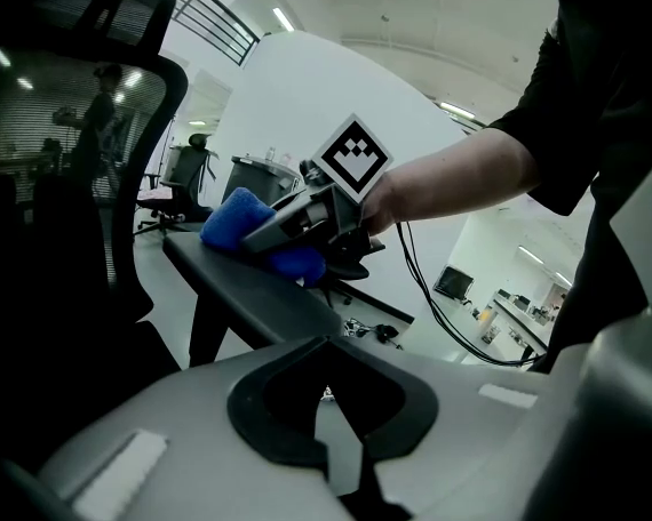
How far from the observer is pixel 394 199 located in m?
0.187

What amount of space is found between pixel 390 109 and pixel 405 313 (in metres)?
2.240

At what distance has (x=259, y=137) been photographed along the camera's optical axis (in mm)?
1879

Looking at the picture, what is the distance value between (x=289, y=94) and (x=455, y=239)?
2.627 meters

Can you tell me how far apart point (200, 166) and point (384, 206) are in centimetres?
198.3

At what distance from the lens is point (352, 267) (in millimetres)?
1389

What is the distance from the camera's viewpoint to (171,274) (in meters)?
1.111

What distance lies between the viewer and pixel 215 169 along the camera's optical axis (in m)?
2.118

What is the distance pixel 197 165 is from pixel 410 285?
2.531 m

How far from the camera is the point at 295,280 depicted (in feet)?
0.681

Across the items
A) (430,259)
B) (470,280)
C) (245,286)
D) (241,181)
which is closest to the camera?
(245,286)

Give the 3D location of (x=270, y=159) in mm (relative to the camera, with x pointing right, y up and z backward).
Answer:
(-512, 929, -1397)

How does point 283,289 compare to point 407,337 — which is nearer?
point 283,289

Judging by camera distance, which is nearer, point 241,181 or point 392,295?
point 241,181

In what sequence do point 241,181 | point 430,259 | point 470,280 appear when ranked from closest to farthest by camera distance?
point 241,181
point 430,259
point 470,280

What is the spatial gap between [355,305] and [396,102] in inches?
87.52

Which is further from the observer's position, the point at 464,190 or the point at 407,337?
the point at 407,337

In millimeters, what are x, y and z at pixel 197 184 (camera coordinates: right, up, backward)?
(-1699, 988, -1837)

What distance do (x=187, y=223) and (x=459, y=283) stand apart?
200.60 inches

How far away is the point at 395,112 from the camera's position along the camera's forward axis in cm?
137.2

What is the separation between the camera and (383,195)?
7.31 inches

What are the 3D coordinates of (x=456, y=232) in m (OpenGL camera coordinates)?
(1.315, 0.270, -1.475)

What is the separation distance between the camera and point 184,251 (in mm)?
139
